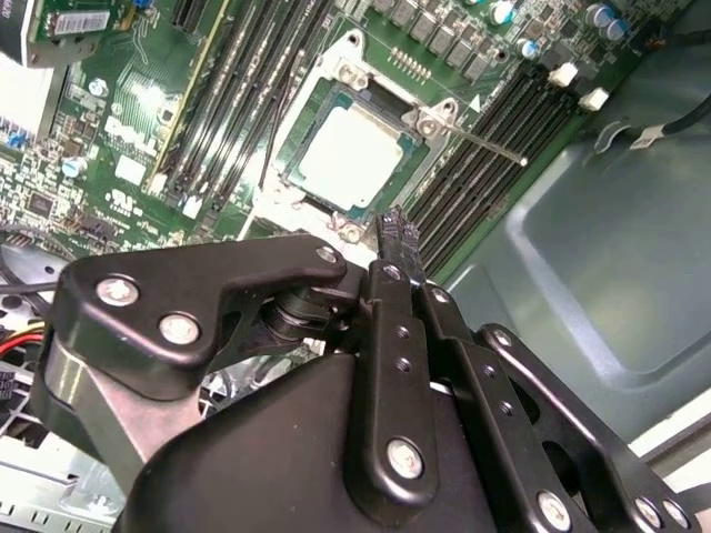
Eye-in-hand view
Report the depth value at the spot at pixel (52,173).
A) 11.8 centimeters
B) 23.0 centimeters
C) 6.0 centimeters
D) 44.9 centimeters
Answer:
B
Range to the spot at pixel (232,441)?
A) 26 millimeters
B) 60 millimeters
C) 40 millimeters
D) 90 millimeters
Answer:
B
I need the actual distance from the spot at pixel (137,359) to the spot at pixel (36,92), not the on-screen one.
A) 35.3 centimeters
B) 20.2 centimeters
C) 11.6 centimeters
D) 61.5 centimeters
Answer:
B
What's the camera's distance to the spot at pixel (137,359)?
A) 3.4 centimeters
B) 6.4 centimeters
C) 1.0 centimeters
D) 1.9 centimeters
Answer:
B
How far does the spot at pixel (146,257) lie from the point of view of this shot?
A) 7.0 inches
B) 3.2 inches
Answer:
B
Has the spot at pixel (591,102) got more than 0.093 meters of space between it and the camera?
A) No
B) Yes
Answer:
B
